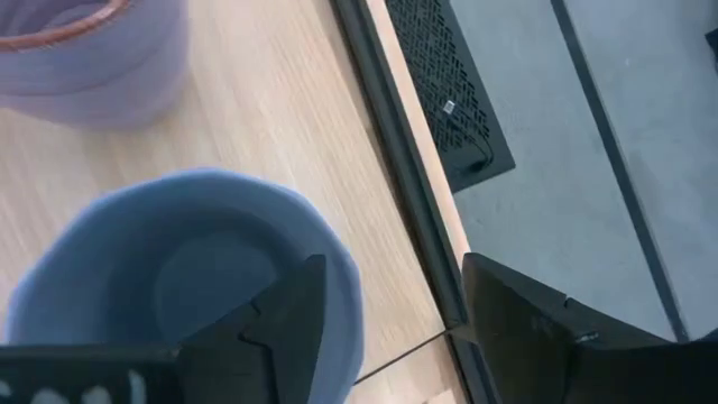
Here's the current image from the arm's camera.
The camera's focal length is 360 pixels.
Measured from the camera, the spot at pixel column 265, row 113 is 214 mm away.
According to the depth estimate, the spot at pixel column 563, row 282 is 1385 mm from the camera.
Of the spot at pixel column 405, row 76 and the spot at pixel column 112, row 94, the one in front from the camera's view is the spot at pixel column 112, row 94.
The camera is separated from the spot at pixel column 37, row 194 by 173 mm.
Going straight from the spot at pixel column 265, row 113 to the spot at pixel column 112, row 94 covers 92 mm.
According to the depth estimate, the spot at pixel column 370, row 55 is 260 mm from the camera.
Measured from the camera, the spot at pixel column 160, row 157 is 193 mm away.
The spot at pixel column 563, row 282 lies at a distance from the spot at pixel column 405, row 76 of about 1387 mm.
